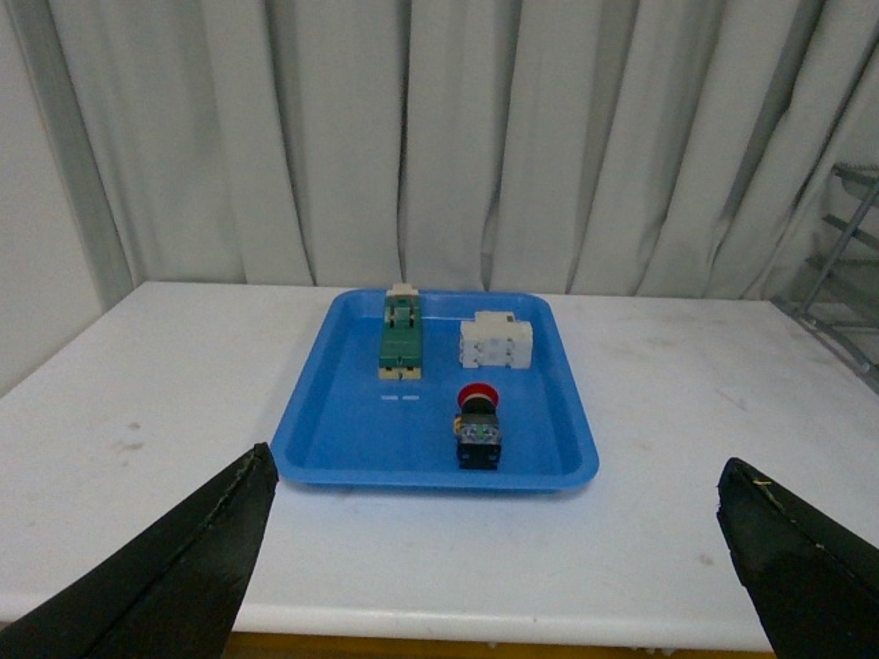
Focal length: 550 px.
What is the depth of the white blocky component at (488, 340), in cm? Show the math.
True size ≈ 7.5 cm
Opposite edges: (460, 340), (532, 340)
Size in pixels = 532 − 460 = 72 px
Distance from the camera = focal length × true size / size in pixels = 550 × 7.5 / 72 = 57.3 cm
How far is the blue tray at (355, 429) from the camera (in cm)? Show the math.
True size ≈ 26.1 cm
Opposite edges: (296, 385), (577, 394)
Size in pixels = √((577 − 296)² + (394 − 385)²) = 281 px
Distance from the camera = focal length × true size / size in pixels = 550 × 26.1 / 281 = 51.1 cm
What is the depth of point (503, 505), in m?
0.433
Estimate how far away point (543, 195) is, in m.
0.664
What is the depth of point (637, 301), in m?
0.746
